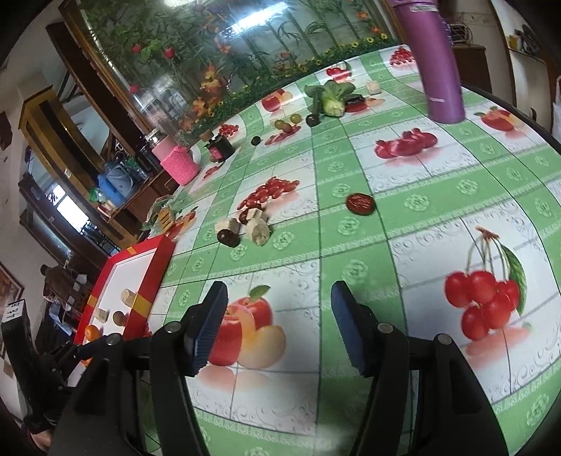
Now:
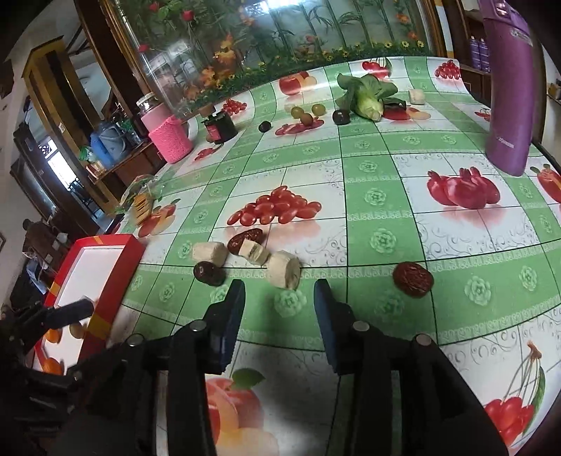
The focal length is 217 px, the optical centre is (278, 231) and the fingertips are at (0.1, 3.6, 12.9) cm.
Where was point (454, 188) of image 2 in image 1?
[396, 146]
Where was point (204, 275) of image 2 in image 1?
[225, 238]
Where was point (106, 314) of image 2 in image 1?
[148, 297]
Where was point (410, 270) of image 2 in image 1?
[354, 197]
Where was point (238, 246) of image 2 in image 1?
[246, 215]
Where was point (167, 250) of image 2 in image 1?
[194, 239]
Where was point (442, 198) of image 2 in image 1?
[385, 155]
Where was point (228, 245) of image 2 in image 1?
[239, 218]
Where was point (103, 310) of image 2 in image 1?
[145, 293]
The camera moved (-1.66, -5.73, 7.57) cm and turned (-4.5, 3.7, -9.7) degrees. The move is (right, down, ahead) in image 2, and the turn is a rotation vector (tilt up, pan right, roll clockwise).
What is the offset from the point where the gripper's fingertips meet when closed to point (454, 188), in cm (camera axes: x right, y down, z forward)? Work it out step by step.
Same point in image 1: (396, 146)
Lens distortion: too large to triangulate
Depth by eye ≈ 15.0 cm
Right of the camera ≈ 16.6 cm
Down from the camera ≈ -4.1 cm
Offset = (right, down, depth) - fingertips = (16.6, -4.1, 15.0) - (0.1, 3.6, 12.9) = (16.5, -7.7, 2.1) cm
If I closed now, would that point be between the fingertips? no
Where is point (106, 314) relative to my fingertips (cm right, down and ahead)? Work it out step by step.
Same point in image 1: (148, 297)
Lens distortion: too large to triangulate
Depth by eye ≈ 17.6 cm
Right of the camera ≈ -19.7 cm
Down from the camera ≈ 9.6 cm
Offset = (right, down, depth) - fingertips = (-19.7, 9.6, 17.6) - (0.1, 3.6, 12.9) = (-19.8, 6.0, 4.7) cm
If I closed now, would that point be between the fingertips? no
